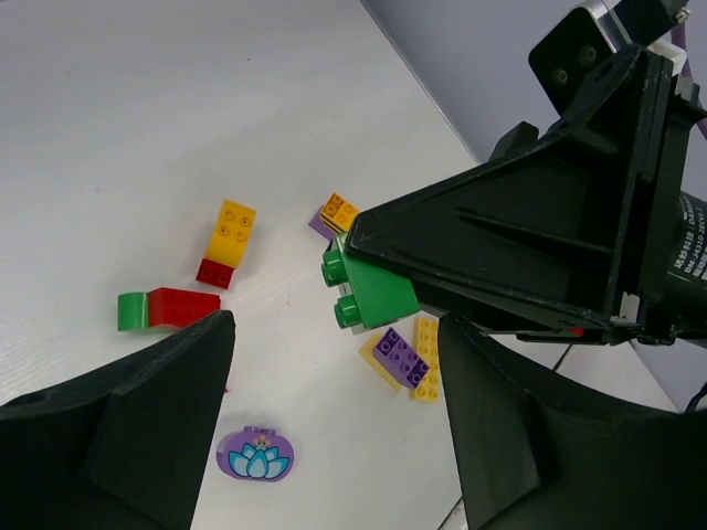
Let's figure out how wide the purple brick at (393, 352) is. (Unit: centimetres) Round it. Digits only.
3
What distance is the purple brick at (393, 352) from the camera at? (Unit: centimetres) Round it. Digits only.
45
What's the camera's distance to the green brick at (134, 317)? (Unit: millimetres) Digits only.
359
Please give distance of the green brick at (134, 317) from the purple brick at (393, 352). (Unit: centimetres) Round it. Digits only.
25
